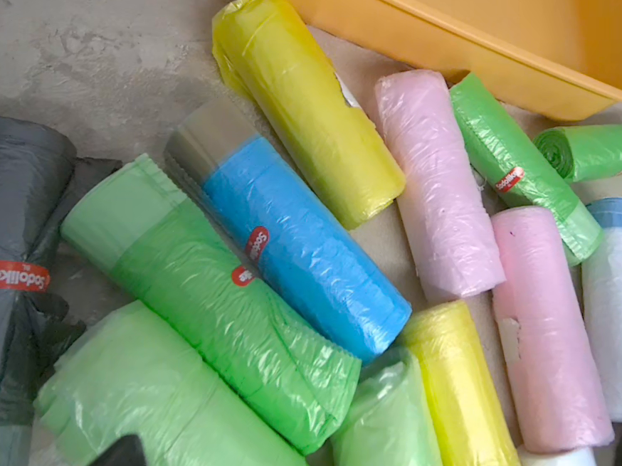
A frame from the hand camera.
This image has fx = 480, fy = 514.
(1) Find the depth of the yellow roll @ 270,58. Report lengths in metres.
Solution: ~0.262 m
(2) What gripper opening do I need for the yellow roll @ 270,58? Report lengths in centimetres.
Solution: ~4.4 cm
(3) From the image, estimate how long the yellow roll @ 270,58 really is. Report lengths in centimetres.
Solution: ~13.5 cm
